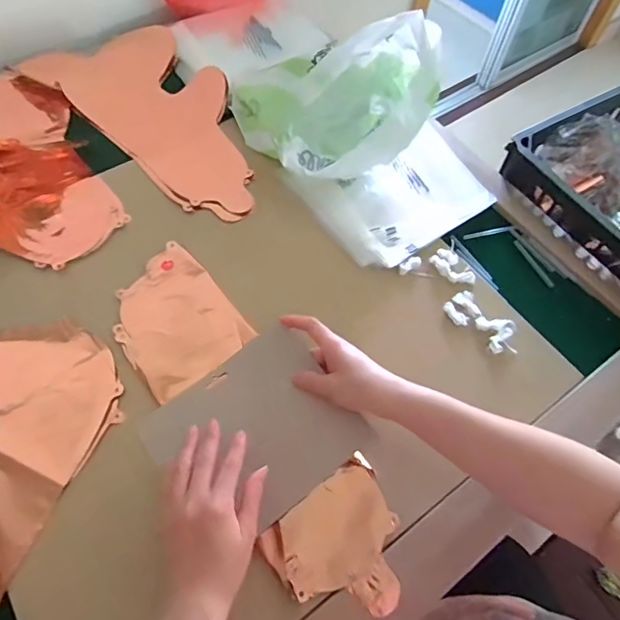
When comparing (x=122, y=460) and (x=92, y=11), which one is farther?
(x=92, y=11)

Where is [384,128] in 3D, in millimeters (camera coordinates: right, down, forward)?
(98, -239, 617)

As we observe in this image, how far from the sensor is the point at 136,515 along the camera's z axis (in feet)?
1.38

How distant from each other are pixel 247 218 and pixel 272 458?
1.033 feet

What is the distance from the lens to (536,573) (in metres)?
0.62

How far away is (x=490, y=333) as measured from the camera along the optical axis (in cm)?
56.2

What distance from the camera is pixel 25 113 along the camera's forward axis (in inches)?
29.16

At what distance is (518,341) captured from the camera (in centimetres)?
55.4

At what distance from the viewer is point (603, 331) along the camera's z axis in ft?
1.90

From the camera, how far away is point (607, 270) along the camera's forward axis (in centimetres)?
62.7

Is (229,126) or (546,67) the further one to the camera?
(546,67)

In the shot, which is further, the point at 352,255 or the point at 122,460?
the point at 352,255

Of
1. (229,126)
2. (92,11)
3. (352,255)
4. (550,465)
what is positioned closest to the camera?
(550,465)

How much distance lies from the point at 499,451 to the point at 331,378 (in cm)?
16.6

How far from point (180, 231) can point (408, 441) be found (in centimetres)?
38.0

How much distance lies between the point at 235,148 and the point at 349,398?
42.6cm

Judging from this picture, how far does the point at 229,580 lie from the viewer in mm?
381

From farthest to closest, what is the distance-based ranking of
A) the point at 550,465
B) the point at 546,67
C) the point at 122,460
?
the point at 546,67
the point at 122,460
the point at 550,465

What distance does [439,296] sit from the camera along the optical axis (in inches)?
23.18

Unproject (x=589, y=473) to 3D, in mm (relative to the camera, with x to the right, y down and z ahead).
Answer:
(231, 135, 394)

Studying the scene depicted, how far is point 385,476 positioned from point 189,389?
0.23 metres

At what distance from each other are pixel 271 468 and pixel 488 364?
27.2 cm

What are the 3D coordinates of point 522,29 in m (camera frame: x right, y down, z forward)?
(0.979, -1.291, 2.154)
